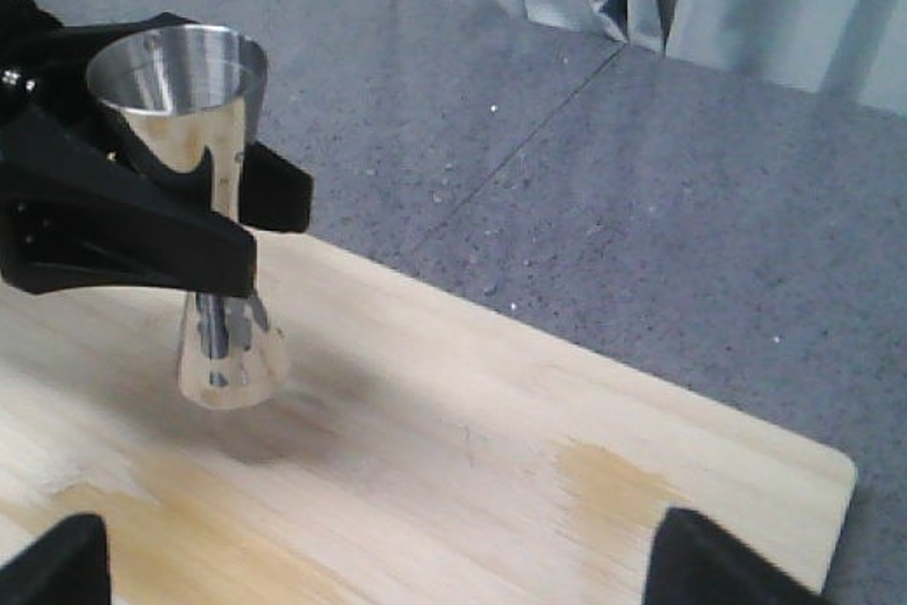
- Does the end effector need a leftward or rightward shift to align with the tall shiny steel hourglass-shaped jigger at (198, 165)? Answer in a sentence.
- Relative to the gripper, the tall shiny steel hourglass-shaped jigger at (198, 165) is on the left.
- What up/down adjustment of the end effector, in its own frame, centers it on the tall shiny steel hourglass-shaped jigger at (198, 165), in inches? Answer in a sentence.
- The TCP, moving up or down in the tool frame to center on the tall shiny steel hourglass-shaped jigger at (198, 165), needs to go 1.4 inches up.
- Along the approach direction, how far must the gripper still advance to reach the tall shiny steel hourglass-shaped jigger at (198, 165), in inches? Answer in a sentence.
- Counting only the direction the gripper points, the tall shiny steel hourglass-shaped jigger at (198, 165) is ahead of the jaw tips by 4.9 inches.
